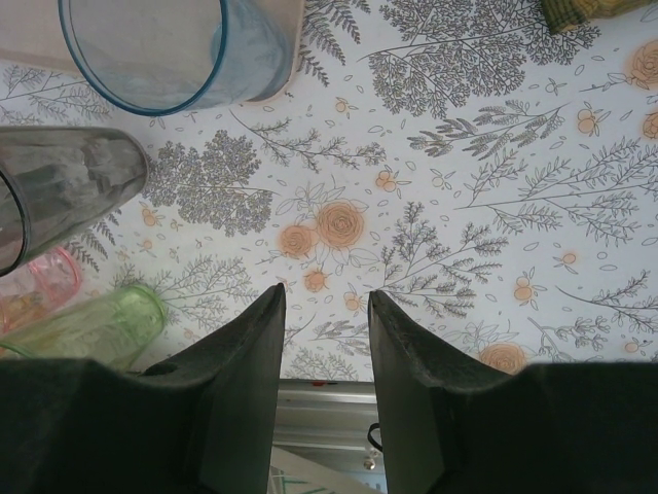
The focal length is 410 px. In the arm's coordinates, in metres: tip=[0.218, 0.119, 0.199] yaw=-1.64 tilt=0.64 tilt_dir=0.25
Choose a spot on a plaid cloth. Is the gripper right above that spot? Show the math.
Plaid cloth: at (562, 14)
Spot straight below the gripper: (383, 210)
Offset right in the image ≈ 0.108 m
Offset up in the image ≈ 0.131 m
Image right, in the arm's axes = (cos(yaw), sin(yaw)) = (cos(-1.64), sin(-1.64)) = (-0.069, -0.998)
Image up, in the arm's axes = (-sin(yaw), cos(yaw)) = (0.998, -0.069)
Move = offset right · image right + offset up · image up = 0.108 · (-0.069, -0.998) + 0.131 · (0.998, -0.069) = (0.123, -0.117) m
Target = tip + move = (0.218, 0.119) + (0.123, -0.117) = (0.341, 0.002) m
Distance to move = √(0.123² + (-0.117)²) = 0.170 m
Lined up (within 0.02 m)? 0.170 ≥ 0.02, so no
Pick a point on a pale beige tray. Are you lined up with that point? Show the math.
Pale beige tray: at (33, 41)
Spot straight below the gripper: (383, 210)
Offset right in the image ≈ -0.302 m
Offset up in the image ≈ 0.135 m
Image right, in the arm's axes = (cos(yaw), sin(yaw)) = (cos(-1.64), sin(-1.64)) = (-0.069, -0.998)
Image up, in the arm's axes = (-sin(yaw), cos(yaw)) = (0.998, -0.069)
Move = offset right · image right + offset up · image up = -0.302 · (-0.069, -0.998) + 0.135 · (0.998, -0.069) = (0.156, 0.292) m
Target = tip + move = (0.218, 0.119) + (0.156, 0.292) = (0.374, 0.411) m
Distance to move = √(0.156² + 0.292²) = 0.331 m
Lined up (within 0.02 m)? 0.331 ≥ 0.02, so no
